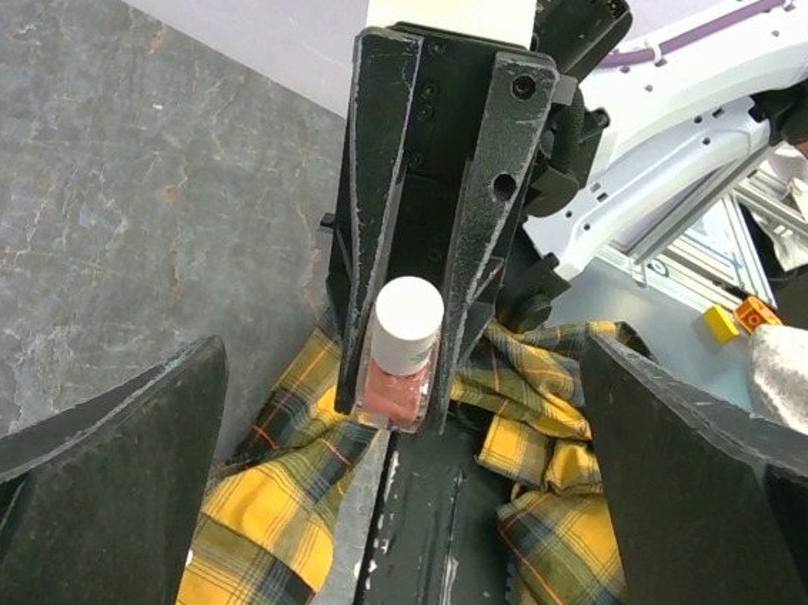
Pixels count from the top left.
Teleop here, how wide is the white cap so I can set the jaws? roughly 1.5 cm
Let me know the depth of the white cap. roughly 14.1 cm
